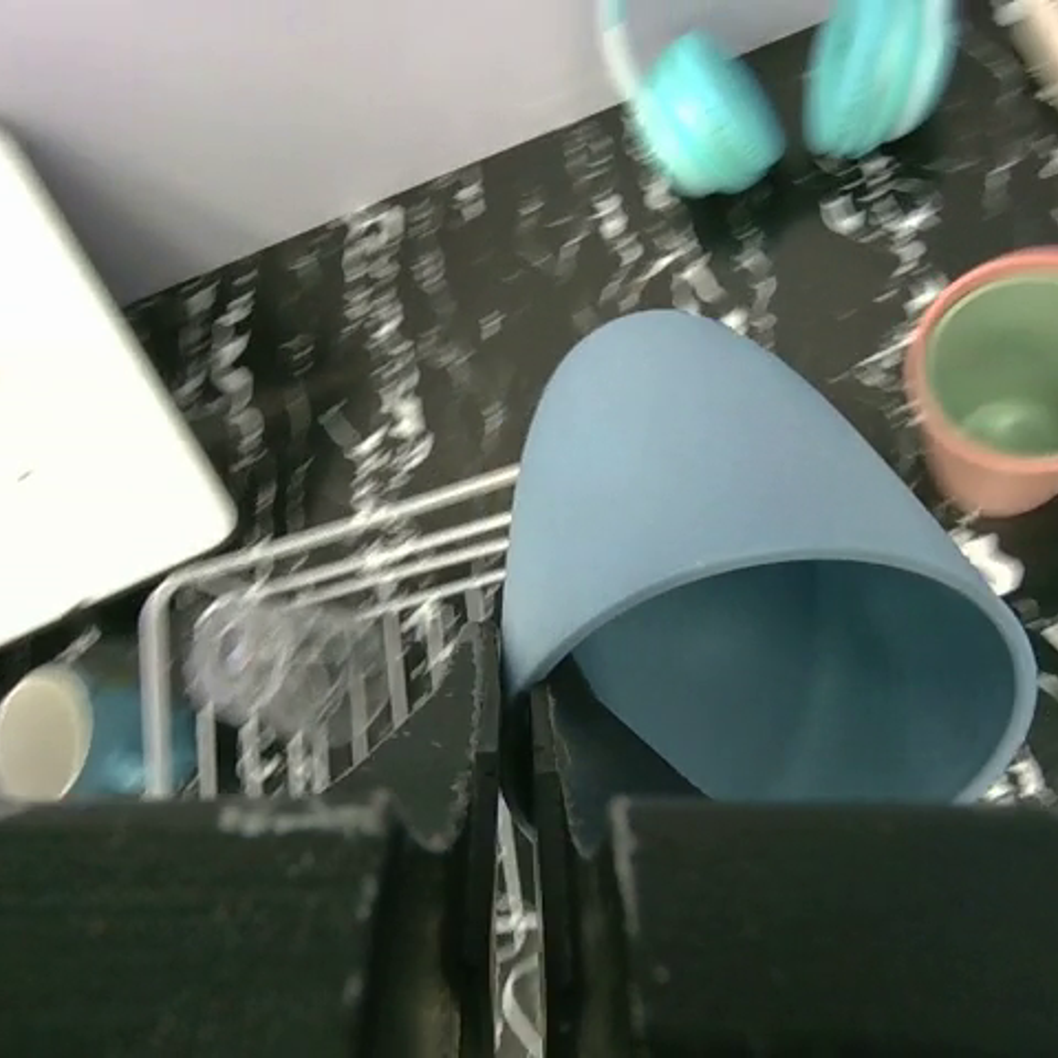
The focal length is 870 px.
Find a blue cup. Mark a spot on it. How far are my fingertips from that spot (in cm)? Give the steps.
Where the fingertips would meet: pixel (518, 651), depth ~ 14.9 cm
Blue cup: pixel (748, 585), depth ~ 17.9 cm
Forward = object depth - fingertip depth = 17.9 - 14.9 = 3.0 cm
Right of the fingertips ~ 4.7 cm
Down from the fingertips ~ -1.0 cm
Straight-line distance = sqrt(forward**2 + right**2 + down**2) = sqrt(3.0**2 + 4.7**2 + (-1.0)**2) = 5.7 cm
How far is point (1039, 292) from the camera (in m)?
0.340
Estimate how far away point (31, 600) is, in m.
0.627
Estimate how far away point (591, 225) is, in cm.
56.1
